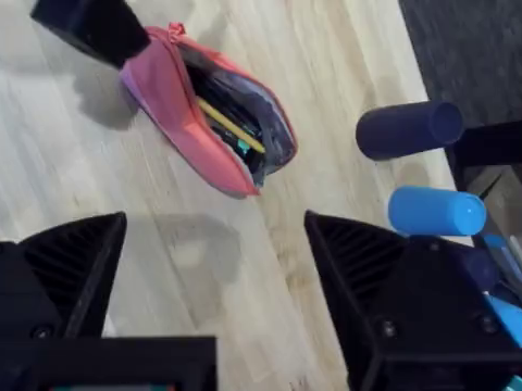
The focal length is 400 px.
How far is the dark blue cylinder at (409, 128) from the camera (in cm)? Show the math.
Actual size ≈ 12.9 cm
Endpoints: (357, 137), (461, 120)
Size in the image = √((461 − 357)² + (137 − 120)²) = 105 px
Depth = focal length × actual size ÷ size in the image = 400 × 12.9 ÷ 105 = 49.1 cm
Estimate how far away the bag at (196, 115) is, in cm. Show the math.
Actual size ≈ 11.4 cm
Endpoints: (171, 141), (241, 71)
Size in the image = √((241 − 171)² + (141 − 71)²) = 99 px
Depth = focal length × actual size ÷ size in the image = 400 × 11.4 ÷ 99 = 46.1 cm
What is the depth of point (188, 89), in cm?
41.8
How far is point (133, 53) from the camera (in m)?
0.289
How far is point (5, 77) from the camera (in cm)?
45.0
